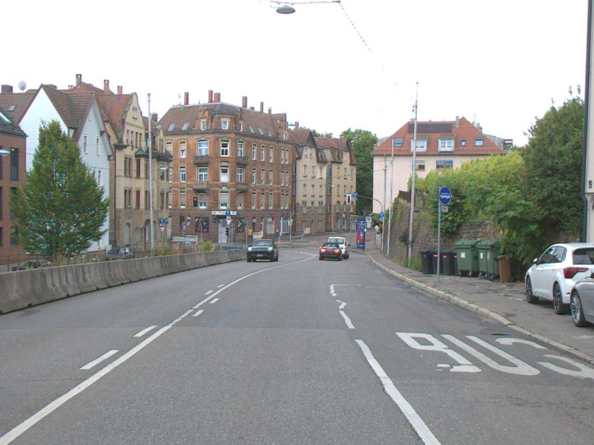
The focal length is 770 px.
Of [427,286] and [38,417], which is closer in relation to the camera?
[38,417]

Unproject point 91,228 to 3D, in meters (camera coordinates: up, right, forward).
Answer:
(-0.24, -9.71, 36.62)

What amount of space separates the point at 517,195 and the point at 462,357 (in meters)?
15.5

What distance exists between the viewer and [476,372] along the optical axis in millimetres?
8937

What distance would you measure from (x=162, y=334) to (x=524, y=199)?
14.3 meters

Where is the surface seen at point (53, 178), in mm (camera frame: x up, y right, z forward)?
(1947, -11405, 36350)

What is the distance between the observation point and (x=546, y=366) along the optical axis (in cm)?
983

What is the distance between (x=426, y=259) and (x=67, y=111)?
45.3 meters

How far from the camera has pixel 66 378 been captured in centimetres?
830

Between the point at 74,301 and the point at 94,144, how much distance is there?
55.5 m

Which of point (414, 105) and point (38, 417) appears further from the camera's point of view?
point (414, 105)

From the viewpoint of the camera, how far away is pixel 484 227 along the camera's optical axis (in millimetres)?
32612

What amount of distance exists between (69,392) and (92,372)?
3.88 feet

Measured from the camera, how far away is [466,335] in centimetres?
1274

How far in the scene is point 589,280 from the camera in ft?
44.7

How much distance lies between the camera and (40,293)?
62.4ft

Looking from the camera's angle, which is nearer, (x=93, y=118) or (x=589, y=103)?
(x=589, y=103)

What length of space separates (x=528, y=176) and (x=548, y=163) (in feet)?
4.53

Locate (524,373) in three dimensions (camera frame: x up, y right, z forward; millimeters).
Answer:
(-1684, 2647, 8983)

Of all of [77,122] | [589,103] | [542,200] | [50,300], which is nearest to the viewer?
[50,300]

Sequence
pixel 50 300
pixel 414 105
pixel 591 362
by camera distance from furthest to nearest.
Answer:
1. pixel 414 105
2. pixel 50 300
3. pixel 591 362

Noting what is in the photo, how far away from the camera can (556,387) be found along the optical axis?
8.20 metres

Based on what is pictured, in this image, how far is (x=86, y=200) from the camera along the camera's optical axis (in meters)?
35.8
